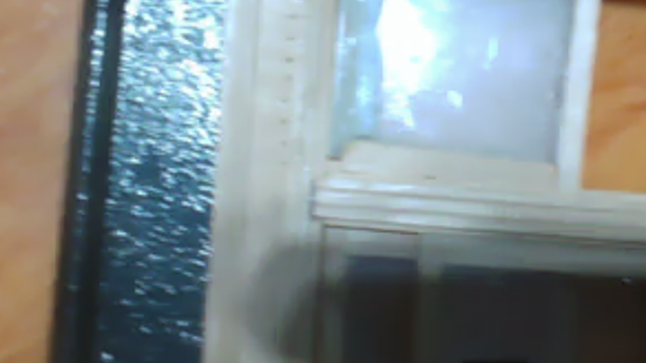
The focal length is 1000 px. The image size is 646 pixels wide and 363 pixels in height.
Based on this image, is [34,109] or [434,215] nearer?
[434,215]

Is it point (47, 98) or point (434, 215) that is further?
point (47, 98)

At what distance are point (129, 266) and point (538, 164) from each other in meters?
0.098

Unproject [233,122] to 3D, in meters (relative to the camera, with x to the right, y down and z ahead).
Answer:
(-0.019, -0.013, 0.215)

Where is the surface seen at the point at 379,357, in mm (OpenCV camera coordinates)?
(13, 41, 235)

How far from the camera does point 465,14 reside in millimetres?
227

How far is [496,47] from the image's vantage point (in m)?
0.227

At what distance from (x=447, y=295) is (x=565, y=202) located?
3.4 cm

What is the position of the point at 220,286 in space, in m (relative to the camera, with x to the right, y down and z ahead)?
(-0.022, 0.023, 0.217)

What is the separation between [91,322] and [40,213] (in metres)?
0.031

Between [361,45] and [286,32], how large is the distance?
0.064 ft

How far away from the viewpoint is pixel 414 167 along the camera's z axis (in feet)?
0.748

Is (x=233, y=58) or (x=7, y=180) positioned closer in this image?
(x=233, y=58)

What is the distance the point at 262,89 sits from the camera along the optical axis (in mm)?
217

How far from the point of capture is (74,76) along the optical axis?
23.4 cm

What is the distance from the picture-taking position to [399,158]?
228 mm

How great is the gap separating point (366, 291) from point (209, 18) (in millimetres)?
74

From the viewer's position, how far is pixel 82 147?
233 millimetres

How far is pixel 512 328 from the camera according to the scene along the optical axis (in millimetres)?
230

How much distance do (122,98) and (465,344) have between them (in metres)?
0.098

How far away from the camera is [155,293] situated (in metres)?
0.237
